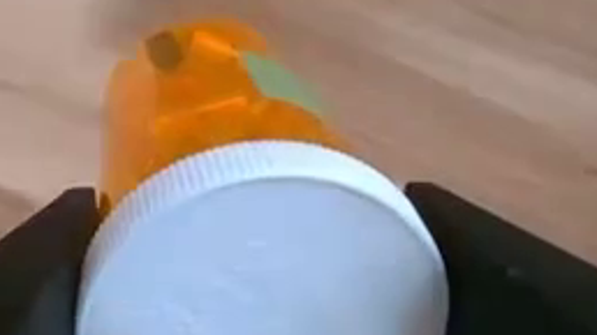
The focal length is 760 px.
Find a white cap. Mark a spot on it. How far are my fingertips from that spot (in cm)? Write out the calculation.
Where the fingertips would meet: pixel (264, 217), depth ≈ 10.9 cm
White cap: pixel (262, 315), depth ≈ 8.4 cm
Ahead = object depth - fingertip depth = 8.4 - 10.9 = -2.5 cm
Right of the fingertips ≈ -0.3 cm
Down from the fingertips ≈ 0.7 cm
Total distance = sqrt(ahead^2 + right^2 + down^2) = sqrt((-2.5)^2 + (-0.3)^2 + 0.7^2) = 2.6 cm
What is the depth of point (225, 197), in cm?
8.0
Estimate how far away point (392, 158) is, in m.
0.21
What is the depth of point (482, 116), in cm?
20.7
